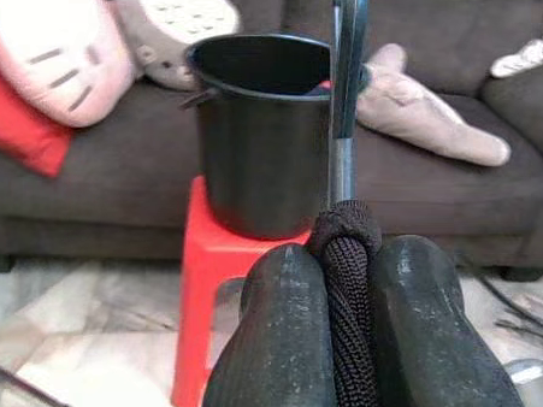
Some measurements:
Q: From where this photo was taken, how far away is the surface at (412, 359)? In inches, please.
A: 2.4in
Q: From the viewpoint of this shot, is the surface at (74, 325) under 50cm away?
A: No
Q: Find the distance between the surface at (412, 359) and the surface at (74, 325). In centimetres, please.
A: 115.7cm
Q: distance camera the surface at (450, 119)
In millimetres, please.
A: 1057mm
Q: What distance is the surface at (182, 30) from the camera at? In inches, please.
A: 45.1in
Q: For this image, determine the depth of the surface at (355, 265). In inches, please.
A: 3.4in
